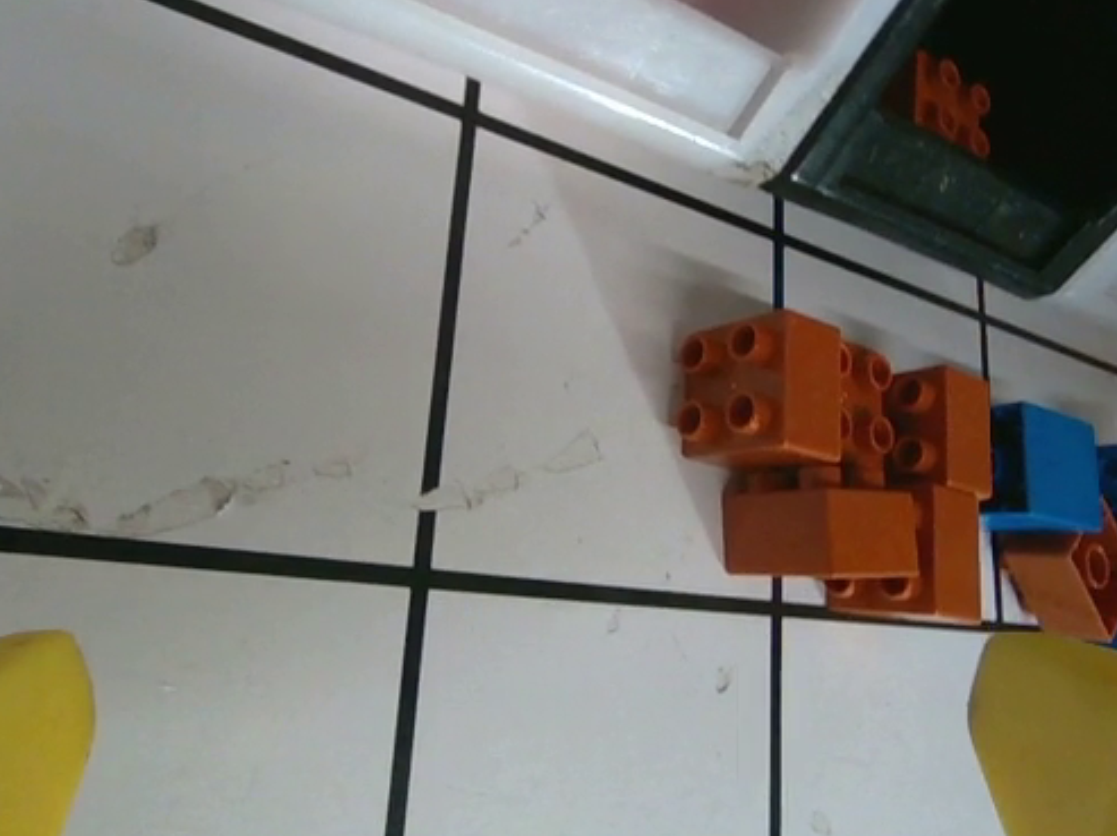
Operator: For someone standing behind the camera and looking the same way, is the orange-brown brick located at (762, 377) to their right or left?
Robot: right
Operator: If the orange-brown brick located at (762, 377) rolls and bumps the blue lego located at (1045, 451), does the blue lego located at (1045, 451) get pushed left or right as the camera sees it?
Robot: right
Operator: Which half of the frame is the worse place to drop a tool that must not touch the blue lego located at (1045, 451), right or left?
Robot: right
